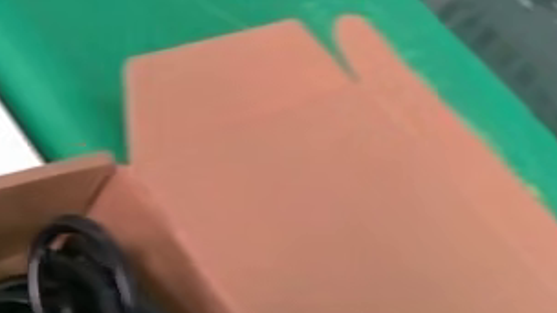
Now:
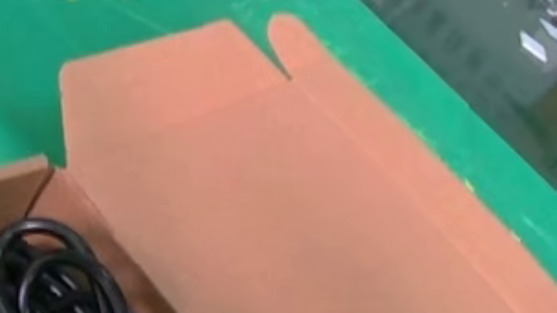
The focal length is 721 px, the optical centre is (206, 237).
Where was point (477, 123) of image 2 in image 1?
[541, 131]
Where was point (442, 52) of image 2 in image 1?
[493, 67]
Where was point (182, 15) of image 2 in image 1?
[257, 12]
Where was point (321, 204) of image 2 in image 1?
[400, 192]
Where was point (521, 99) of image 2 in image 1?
out of view
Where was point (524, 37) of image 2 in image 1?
out of view
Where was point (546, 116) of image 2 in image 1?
out of view
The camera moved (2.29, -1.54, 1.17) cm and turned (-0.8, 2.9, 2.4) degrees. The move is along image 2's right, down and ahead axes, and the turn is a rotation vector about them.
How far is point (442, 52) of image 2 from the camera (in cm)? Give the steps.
Same point in image 1: (493, 67)
Lens distortion: small
With the camera's turn undone = (493, 67) rotated by (0.8, -2.9, -2.4) degrees = (445, 49)
Shift in x = 445 - 442 = 3 px, too small to triangulate
Depth: about 315.4 cm
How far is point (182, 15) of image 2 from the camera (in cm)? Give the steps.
Same point in image 1: (257, 12)
Lens distortion: small
With the camera's turn undone = (257, 12) rotated by (0.8, -2.9, -2.4) degrees = (211, 0)
Shift in x = 211 - 182 = 29 px
Pixels from centre = 211 - 206 = 5 px
Depth = (focal length * move right - pixels from centre * move ahead) / shift = (721 * 2.29 - 5 * 1.17) / 29 = (1651.09 - 5.85) / 29 = 1645.24 / 29 = 56.7 cm
